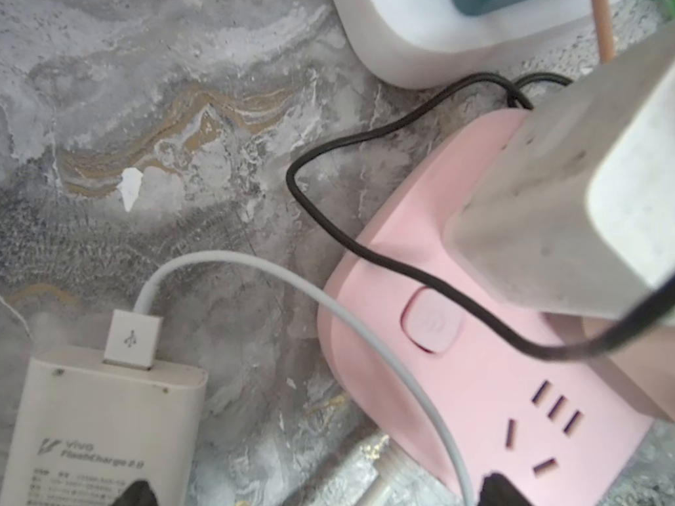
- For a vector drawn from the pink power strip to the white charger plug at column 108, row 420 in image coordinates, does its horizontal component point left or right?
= left
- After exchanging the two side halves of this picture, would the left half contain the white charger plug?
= no
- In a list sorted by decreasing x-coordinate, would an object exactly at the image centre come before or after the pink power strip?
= after
